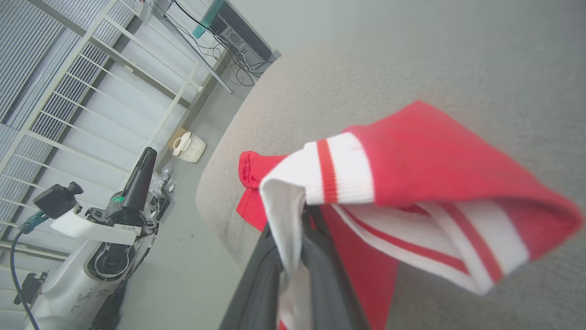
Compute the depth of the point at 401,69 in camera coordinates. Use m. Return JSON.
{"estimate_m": 0.28}
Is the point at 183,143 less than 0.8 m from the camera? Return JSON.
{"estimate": false}
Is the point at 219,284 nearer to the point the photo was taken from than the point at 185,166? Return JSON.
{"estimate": true}
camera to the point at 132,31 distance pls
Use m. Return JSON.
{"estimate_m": 1.52}
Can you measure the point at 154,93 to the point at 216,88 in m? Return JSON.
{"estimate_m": 0.46}
